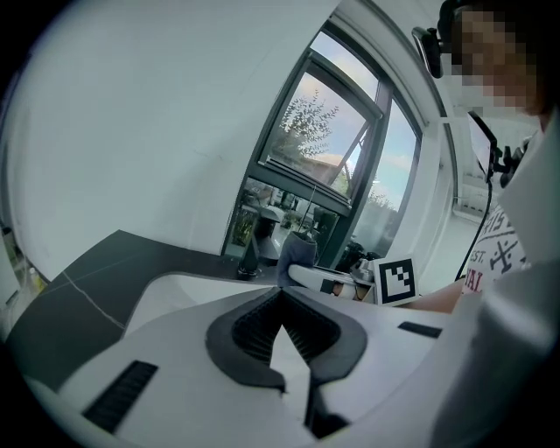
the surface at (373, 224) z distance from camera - 1.188 m
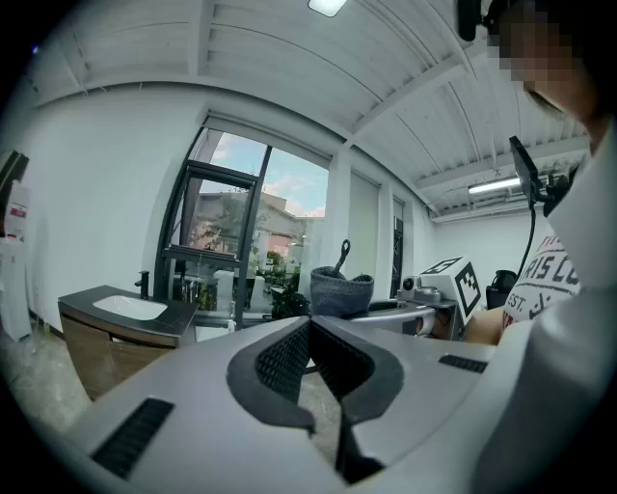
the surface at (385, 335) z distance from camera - 0.068 m
